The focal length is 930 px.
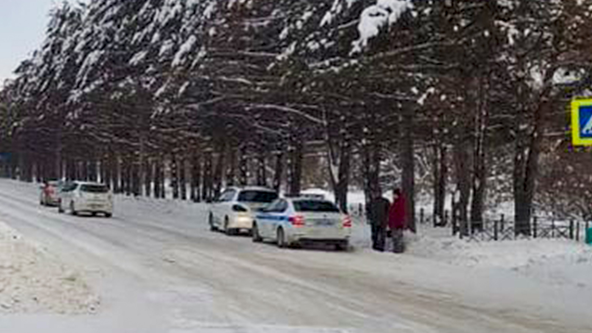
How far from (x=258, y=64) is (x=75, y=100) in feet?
81.3

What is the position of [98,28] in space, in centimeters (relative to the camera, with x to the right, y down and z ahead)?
(-1176, -824, 5538)

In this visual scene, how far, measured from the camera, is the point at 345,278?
17962mm

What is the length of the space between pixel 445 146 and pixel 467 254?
17842 millimetres

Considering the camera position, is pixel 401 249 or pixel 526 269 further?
pixel 401 249

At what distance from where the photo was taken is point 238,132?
44.7m

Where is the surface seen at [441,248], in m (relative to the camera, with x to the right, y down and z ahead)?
(3.74, 2.12, 24.01)

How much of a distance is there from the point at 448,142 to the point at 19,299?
25898 mm

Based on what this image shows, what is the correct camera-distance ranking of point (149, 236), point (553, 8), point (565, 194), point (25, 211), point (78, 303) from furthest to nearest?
point (565, 194)
point (25, 211)
point (149, 236)
point (553, 8)
point (78, 303)

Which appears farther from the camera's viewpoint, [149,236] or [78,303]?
[149,236]

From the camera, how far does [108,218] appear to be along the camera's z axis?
39.6 metres

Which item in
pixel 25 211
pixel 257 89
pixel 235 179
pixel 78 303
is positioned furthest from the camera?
pixel 235 179

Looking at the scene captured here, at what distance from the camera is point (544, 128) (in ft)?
104

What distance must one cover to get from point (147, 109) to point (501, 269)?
3314cm

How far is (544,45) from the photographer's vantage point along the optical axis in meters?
26.4

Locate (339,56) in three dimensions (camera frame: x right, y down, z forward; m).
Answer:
(1.19, -3.01, 25.41)

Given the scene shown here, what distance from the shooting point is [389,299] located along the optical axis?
14727 millimetres

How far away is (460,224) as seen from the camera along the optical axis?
2829 cm

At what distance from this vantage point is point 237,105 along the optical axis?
136 ft

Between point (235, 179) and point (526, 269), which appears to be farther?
point (235, 179)

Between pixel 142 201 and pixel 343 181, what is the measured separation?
17216 mm

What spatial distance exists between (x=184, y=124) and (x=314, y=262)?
29.3 m

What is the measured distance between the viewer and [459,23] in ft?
80.7
